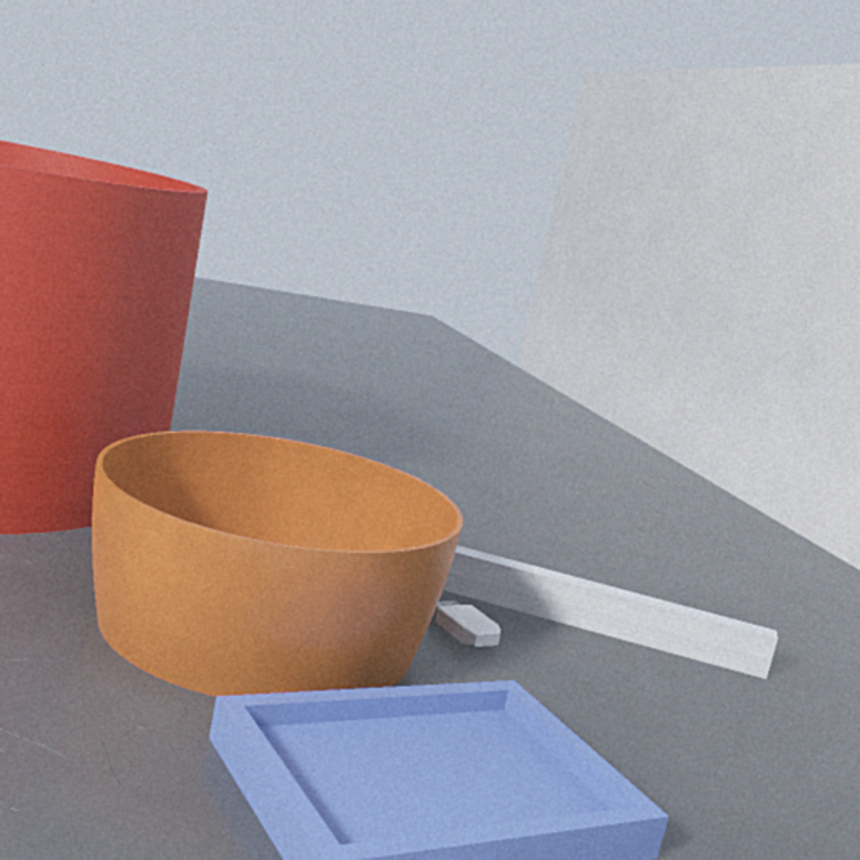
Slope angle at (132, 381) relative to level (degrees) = 90
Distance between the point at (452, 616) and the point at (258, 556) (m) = 0.152
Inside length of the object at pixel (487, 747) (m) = 0.111
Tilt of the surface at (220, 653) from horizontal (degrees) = 79
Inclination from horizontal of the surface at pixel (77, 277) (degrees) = 90
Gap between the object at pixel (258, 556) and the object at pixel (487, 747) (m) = 0.014
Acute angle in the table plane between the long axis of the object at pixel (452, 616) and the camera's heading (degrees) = 35
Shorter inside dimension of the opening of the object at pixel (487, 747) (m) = 0.082
